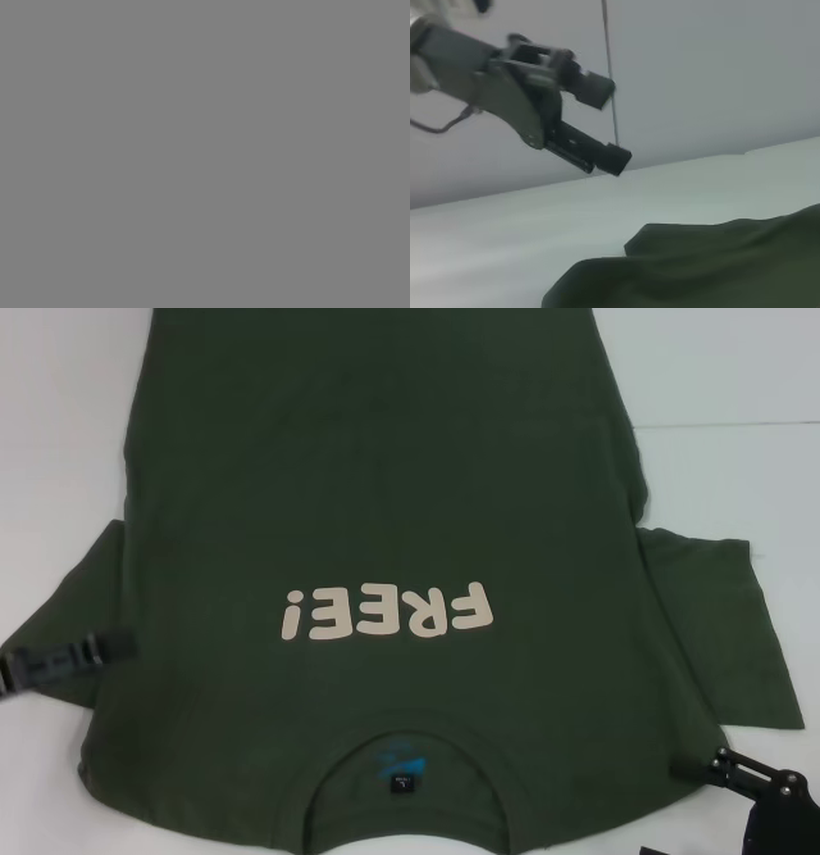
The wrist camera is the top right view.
Input: Range to the white wall near <785, 20>, in centimetres? Return JSON.
Output: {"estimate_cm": 103.2}
Input: Looking at this photo, what's the depth of the surface at <569, 12>, in centimetres? Return JSON.
Output: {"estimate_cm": 91.9}
Input: Work out how far the surface at <451, 271> is from the camera's viewpoint. Measure in centimetres. Return JSON.
Output: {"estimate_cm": 63.6}
Input: Which one's nearer, the surface at <653, 284> or the surface at <757, 138>? Return JSON.
Output: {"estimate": "surface at <653, 284>"}
